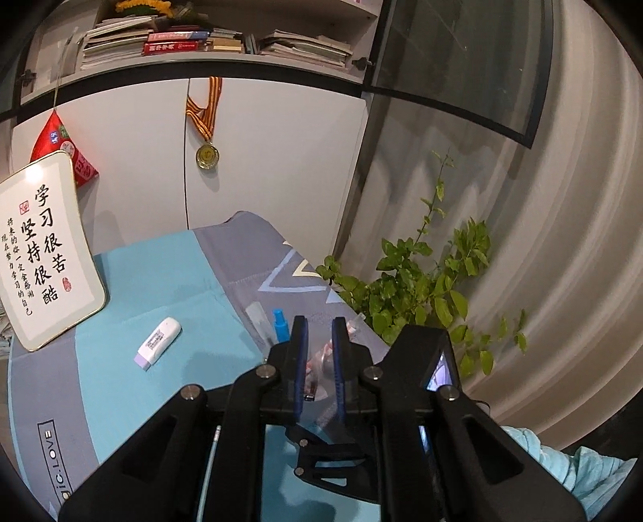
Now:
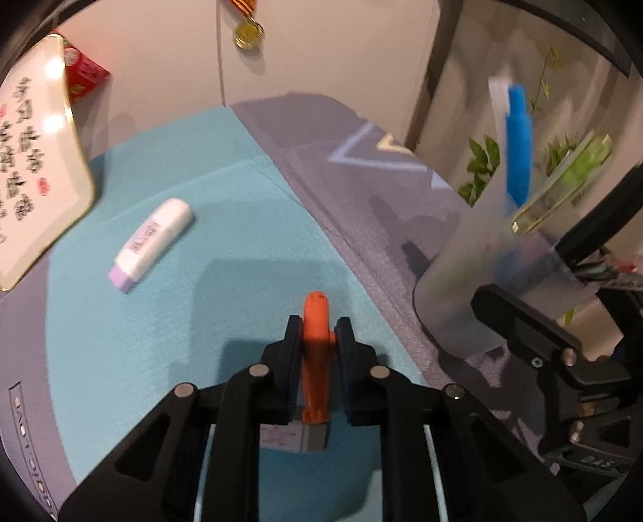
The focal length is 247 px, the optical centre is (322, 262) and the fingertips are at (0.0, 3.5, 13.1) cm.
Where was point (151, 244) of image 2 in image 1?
[159, 344]
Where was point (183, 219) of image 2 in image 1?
[176, 331]
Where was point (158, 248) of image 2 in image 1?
[163, 347]
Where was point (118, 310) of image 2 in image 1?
[142, 381]
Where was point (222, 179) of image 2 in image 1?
[194, 303]
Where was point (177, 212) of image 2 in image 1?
[173, 327]
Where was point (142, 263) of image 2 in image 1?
[156, 355]
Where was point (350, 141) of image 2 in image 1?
[275, 272]
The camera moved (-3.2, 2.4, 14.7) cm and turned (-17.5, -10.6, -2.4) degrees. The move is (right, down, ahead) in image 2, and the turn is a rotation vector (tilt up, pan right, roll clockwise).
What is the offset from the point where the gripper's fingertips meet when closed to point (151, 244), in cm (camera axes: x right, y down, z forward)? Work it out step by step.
Same point in image 1: (159, 344)
Lens distortion: too large to triangulate
Depth: about 13.3 cm
Right of the camera: about -11.2 cm
Down from the camera: about -1.2 cm
Offset = (right, down, depth) - fingertips = (-11.2, -1.2, 13.3) - (0.0, 3.5, 13.1) = (-11.2, -4.7, 0.2) cm
Between the fingers? no
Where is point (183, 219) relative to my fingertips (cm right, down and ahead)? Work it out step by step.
Same point in image 1: (176, 331)
Lens distortion: too large to triangulate
Depth: about 15.2 cm
Right of the camera: about -9.8 cm
Down from the camera: about -3.0 cm
Offset = (right, down, depth) - fingertips = (-9.8, -3.0, 15.2) - (0.0, 3.5, 13.1) = (-9.8, -6.5, 2.1) cm
Between the fingers? no
